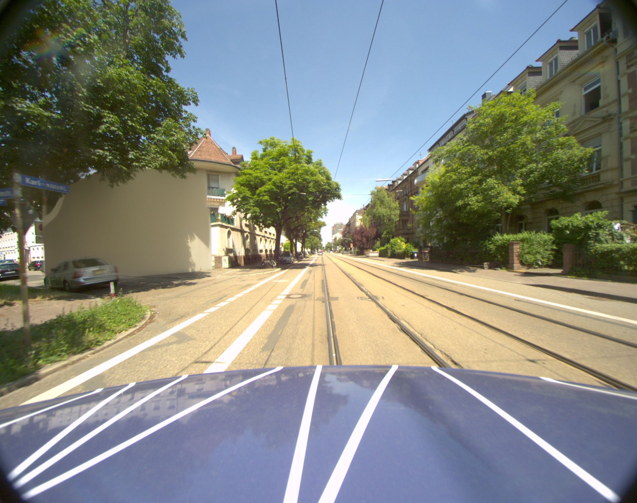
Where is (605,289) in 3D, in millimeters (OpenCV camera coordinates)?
(9154, 1140, 7171)

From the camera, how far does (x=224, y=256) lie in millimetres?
20468

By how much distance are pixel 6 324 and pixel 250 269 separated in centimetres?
1446

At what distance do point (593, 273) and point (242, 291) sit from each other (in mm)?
14778

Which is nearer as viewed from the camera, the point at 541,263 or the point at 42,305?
the point at 42,305

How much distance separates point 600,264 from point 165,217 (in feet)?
103

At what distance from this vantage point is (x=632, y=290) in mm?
6845

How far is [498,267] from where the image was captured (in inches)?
534

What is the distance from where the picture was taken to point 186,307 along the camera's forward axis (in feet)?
24.5

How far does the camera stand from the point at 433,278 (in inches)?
441

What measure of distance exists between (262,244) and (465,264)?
2584 cm

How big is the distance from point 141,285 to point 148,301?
5518 mm

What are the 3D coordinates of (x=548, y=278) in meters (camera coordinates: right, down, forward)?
(10.09, 1.07, 9.87)

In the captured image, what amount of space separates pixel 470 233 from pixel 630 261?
9.10 meters

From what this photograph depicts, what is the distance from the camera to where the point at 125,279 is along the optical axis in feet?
54.9

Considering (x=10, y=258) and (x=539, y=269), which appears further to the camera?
(x=539, y=269)

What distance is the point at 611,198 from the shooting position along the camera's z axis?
13.2m

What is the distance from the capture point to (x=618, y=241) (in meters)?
9.30

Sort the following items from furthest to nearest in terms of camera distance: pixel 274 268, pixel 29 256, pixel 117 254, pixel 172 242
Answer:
pixel 29 256 > pixel 117 254 > pixel 172 242 > pixel 274 268

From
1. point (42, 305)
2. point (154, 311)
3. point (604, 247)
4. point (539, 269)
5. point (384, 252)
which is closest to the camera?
point (154, 311)

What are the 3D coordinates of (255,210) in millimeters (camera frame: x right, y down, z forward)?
(-5049, -3405, 17608)

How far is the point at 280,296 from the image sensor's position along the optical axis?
8.51m

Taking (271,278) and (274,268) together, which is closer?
(271,278)
